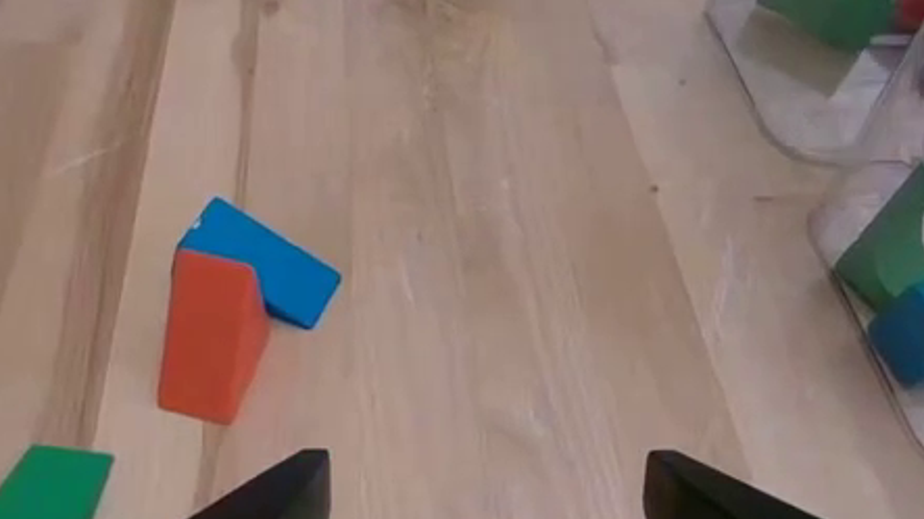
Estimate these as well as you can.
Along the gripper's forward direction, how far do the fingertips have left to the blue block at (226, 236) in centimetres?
16.1 cm.

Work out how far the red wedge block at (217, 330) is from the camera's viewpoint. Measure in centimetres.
23.6 cm.

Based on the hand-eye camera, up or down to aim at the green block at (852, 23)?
Up.

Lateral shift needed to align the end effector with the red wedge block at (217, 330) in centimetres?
8.2 cm to the left.

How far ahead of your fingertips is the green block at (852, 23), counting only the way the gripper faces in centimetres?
30.8 cm.

